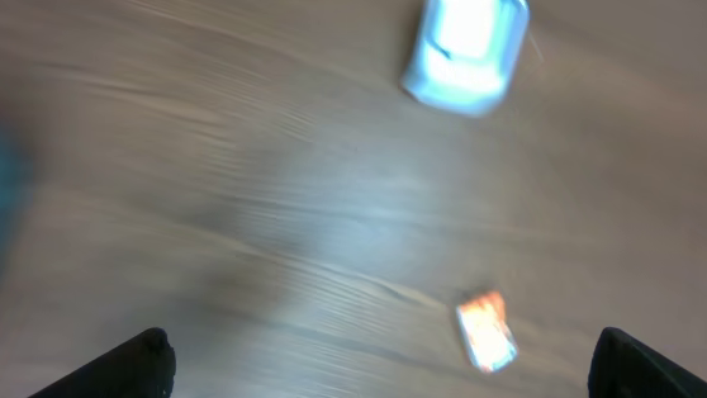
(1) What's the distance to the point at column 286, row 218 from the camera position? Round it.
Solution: 0.44m.
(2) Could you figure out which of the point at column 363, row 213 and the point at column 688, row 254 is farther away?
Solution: The point at column 688, row 254.
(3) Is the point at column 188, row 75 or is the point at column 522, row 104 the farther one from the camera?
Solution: The point at column 522, row 104.
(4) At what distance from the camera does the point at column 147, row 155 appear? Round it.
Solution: 0.42m.
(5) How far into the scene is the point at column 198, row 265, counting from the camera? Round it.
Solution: 0.42m.
